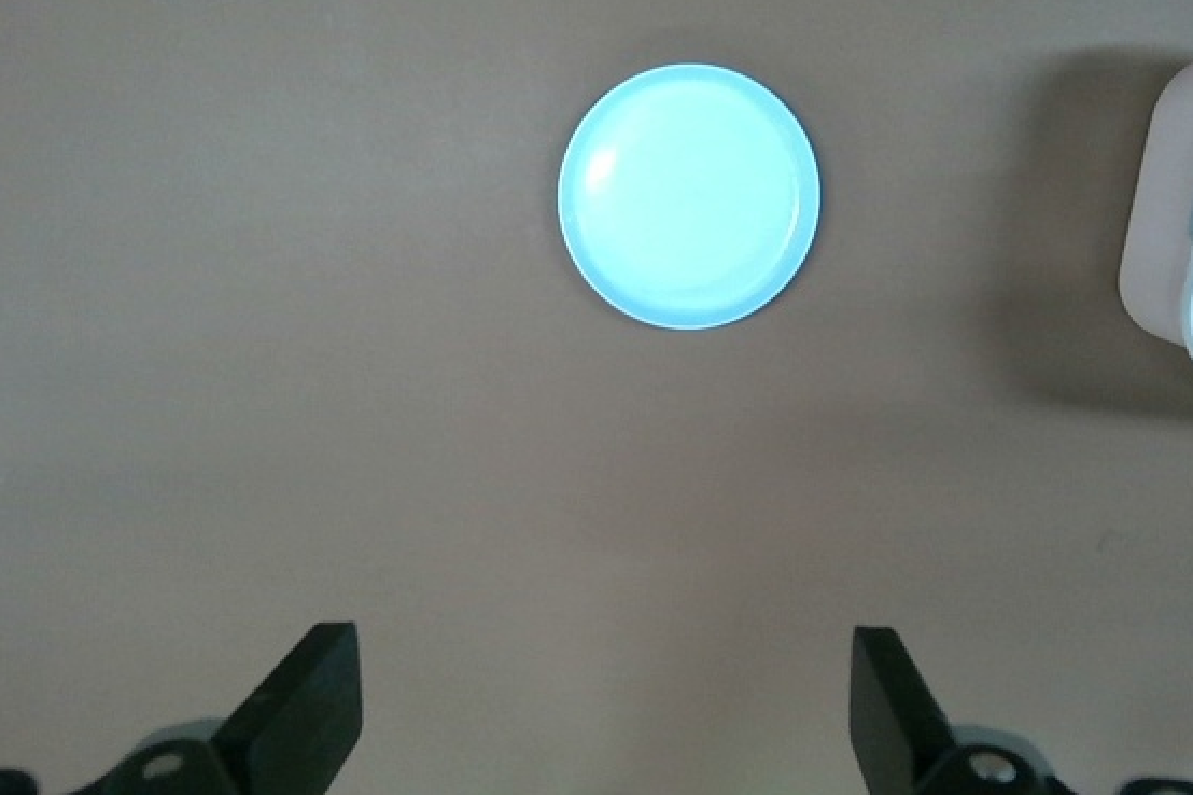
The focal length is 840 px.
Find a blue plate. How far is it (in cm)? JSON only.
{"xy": [690, 197], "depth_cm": 60.3}
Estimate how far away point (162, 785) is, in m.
0.102
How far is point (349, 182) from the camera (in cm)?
61.9
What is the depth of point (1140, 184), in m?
0.576
